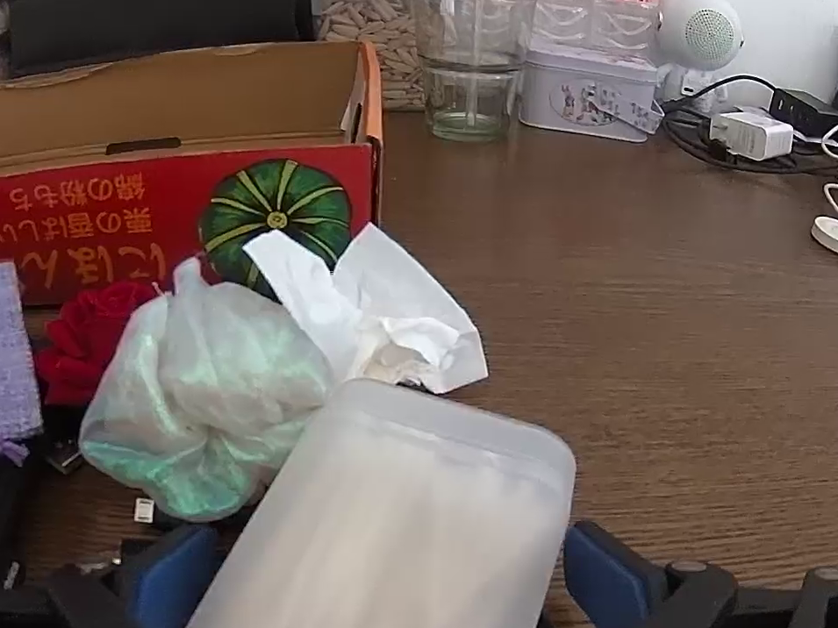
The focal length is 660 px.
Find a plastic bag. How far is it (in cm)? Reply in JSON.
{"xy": [210, 389], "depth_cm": 14.5}
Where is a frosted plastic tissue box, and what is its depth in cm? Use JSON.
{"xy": [390, 567], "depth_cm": 12.2}
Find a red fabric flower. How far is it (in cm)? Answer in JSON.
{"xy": [88, 330], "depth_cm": 18.9}
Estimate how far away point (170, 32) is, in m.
0.444
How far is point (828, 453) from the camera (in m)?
0.203
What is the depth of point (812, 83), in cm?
54.8
